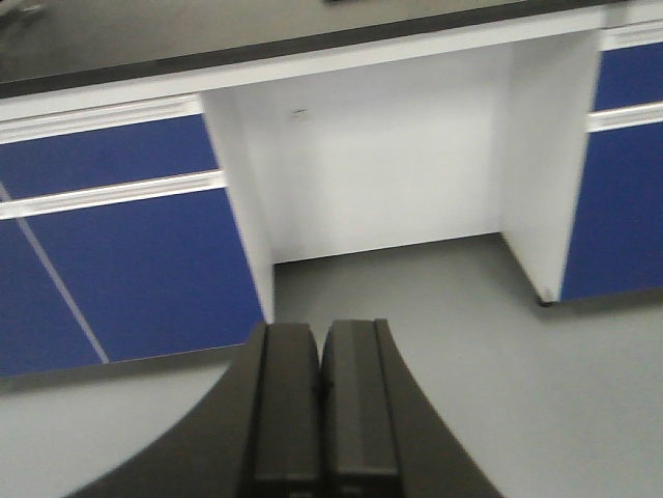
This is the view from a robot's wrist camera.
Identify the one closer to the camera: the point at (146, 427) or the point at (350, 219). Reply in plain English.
Looking at the point at (146, 427) and the point at (350, 219), the camera sits closer to the point at (146, 427).
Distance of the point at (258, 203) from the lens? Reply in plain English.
Looking through the camera, the point at (258, 203) is about 1.309 meters away.
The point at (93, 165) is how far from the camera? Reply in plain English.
The distance between the camera and the point at (93, 165) comes out to 0.896 meters.
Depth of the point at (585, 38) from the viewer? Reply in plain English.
The point at (585, 38) sits 0.864 meters from the camera.
